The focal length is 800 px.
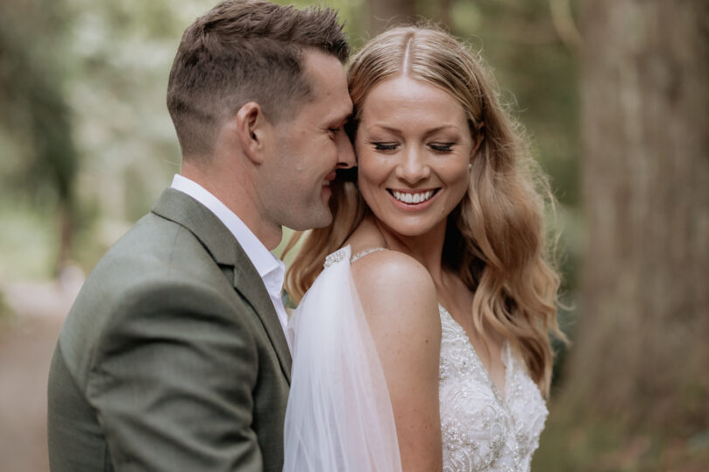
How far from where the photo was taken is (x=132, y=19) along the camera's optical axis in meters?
14.0

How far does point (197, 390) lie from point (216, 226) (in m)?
0.53

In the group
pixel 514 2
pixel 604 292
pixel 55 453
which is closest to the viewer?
pixel 55 453

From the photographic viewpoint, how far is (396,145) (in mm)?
2439

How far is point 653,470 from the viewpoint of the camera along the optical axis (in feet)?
16.7

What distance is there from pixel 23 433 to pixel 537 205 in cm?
722

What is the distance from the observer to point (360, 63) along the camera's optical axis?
2549 millimetres

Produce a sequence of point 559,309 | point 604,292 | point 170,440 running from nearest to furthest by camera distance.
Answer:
1. point 170,440
2. point 559,309
3. point 604,292

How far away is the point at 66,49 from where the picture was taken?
12029 millimetres

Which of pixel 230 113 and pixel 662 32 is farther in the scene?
pixel 662 32

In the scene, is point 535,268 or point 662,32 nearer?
point 535,268

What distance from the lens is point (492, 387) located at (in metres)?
2.55

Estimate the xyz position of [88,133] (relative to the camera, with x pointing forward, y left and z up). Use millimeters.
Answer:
(20007, 6695, 2577)

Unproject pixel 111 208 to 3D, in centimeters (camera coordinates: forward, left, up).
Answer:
(2802, 853, 96)

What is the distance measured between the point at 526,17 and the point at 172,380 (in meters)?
10.1

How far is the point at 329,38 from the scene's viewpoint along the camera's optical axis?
230cm

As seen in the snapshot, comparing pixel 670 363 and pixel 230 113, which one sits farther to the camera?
pixel 670 363

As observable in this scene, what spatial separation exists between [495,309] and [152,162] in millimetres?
19927

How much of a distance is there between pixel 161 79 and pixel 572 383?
15.7m

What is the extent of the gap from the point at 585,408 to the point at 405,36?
13.3 ft

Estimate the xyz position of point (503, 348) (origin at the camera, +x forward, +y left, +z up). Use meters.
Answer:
(2.89, -0.54, -0.40)

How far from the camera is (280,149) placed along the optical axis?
2.20 meters

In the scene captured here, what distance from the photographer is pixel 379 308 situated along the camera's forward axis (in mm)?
2141
